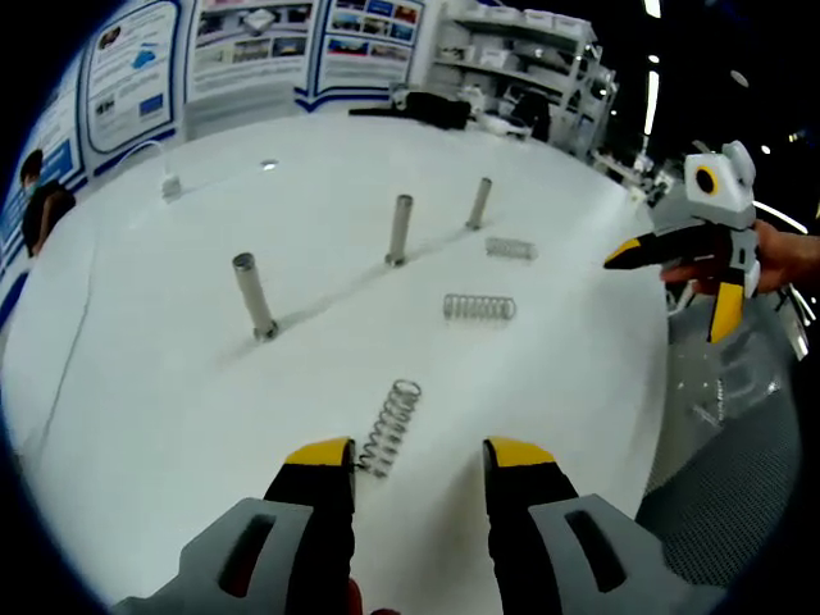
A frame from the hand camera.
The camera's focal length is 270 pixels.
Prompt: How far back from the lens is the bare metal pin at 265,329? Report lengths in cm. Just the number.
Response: 14

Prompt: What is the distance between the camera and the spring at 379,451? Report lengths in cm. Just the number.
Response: 12

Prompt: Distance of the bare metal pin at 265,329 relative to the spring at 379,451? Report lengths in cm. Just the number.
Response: 10

